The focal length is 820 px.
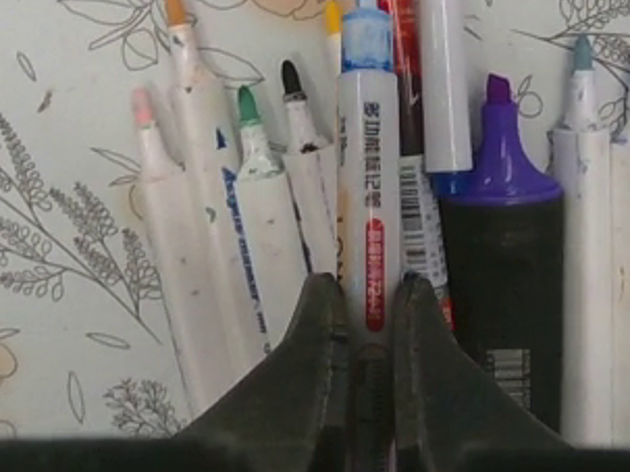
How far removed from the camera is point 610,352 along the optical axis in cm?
18.5

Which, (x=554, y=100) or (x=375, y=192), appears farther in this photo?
(x=554, y=100)

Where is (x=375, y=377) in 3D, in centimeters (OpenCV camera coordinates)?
(0.9, 2.2, 12.7)

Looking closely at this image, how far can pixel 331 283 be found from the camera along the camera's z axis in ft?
0.457

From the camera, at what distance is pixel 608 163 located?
177 millimetres

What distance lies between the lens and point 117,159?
199mm

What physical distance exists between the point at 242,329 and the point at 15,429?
0.237 ft

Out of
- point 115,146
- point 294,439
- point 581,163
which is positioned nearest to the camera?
point 294,439

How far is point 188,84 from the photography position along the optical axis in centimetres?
18.0

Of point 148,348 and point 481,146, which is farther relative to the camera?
point 148,348

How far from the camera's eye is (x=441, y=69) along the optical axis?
0.565 feet

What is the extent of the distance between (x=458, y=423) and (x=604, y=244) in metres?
0.109

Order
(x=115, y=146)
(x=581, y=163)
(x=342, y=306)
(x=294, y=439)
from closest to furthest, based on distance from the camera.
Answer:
(x=294, y=439) < (x=342, y=306) < (x=581, y=163) < (x=115, y=146)

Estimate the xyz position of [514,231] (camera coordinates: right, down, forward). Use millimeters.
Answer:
(44, -1, 177)

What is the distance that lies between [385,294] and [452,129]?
53 mm

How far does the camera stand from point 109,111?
19.6 cm

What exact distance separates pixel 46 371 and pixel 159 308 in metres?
0.035

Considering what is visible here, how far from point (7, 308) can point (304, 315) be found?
0.388 ft

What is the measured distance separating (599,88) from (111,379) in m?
0.140

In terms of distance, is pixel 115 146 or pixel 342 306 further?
pixel 115 146

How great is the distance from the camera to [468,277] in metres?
0.181

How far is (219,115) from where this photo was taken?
18.4 cm

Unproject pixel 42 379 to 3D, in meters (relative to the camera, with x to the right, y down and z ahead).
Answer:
(-0.069, 0.036, 0.218)
